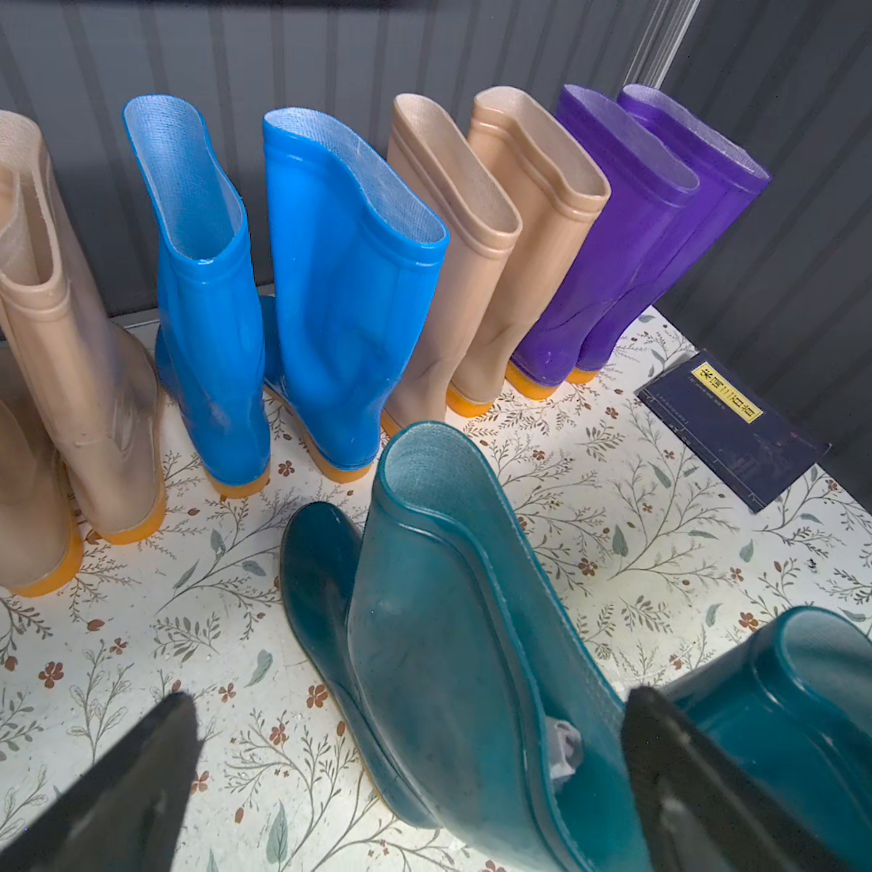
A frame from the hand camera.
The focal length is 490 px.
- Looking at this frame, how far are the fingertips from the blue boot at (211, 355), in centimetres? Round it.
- approx. 26 centimetres
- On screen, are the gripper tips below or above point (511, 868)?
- above
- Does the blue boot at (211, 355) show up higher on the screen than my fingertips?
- yes
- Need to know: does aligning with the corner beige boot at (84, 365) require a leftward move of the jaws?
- yes
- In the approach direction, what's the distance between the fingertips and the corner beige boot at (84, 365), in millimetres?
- approx. 186 millimetres
